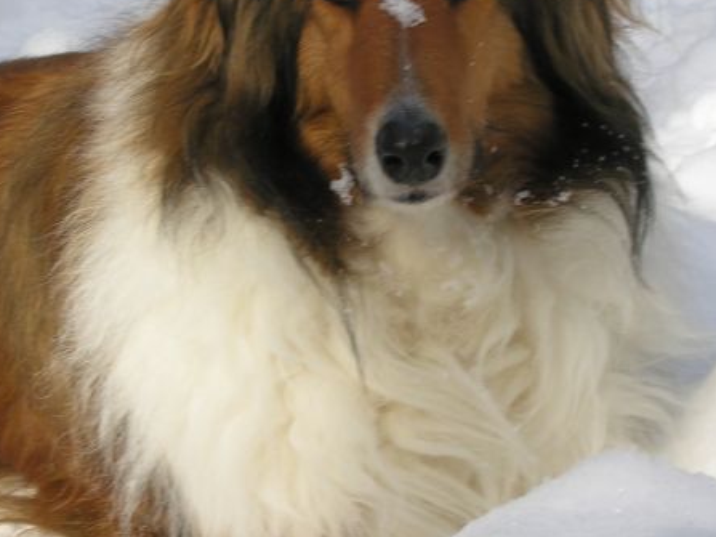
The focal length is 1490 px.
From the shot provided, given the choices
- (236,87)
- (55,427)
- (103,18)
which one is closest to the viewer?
(236,87)

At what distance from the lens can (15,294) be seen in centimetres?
331

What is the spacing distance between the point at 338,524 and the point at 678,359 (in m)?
0.79

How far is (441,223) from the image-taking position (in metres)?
2.75

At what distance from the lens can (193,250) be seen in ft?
9.11

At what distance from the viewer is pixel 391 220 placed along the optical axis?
8.93 feet

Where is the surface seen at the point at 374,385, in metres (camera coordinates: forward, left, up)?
(2.78, -0.03, -0.22)

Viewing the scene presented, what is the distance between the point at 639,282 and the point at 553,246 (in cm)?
21

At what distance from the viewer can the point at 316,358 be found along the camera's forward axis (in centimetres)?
277

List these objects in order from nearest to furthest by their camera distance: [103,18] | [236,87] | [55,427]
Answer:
[236,87] < [55,427] < [103,18]

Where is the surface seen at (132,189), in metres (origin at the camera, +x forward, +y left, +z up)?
(2.92, 0.45, 0.15)

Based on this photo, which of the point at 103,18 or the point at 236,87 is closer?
the point at 236,87

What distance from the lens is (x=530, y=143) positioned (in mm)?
2826

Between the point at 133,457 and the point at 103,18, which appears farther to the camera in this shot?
the point at 103,18

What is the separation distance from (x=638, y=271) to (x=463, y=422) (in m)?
0.45

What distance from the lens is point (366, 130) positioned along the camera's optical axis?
257cm

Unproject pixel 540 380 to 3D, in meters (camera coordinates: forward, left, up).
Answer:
(2.88, -0.34, -0.21)

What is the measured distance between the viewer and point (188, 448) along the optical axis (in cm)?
284

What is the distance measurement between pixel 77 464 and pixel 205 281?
0.66m

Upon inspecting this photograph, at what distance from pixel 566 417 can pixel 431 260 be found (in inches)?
15.9

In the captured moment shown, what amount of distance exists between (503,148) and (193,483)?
0.86 m

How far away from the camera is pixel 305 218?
272 centimetres

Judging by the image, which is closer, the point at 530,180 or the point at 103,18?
the point at 530,180
